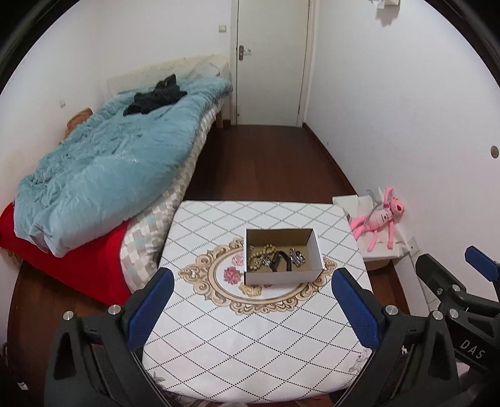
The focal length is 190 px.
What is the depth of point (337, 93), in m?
1.319
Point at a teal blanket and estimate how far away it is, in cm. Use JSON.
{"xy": [115, 163], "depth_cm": 47.9}
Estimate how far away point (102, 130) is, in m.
0.969
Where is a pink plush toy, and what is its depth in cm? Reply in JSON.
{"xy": [375, 219], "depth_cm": 84.9}
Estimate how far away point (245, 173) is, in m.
1.500
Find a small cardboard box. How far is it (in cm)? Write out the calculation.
Position in the image: (302, 240)
Edges: (283, 228), (284, 284)
Size in the image = sqrt((284 - 283)^2 + (284 - 228)^2) = 56 px
Real size: about 13.5 cm
Distance = focal length * real size / size in the image = 190 * 13.5 / 56 = 45.8 cm
